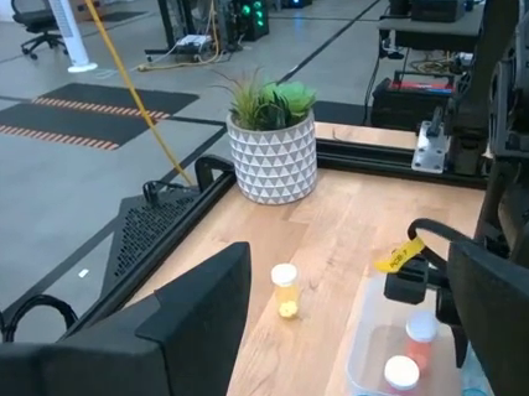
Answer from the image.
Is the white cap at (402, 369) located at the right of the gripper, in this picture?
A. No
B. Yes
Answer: B. Yes
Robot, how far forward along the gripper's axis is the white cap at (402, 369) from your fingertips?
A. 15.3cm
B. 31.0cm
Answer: A. 15.3cm
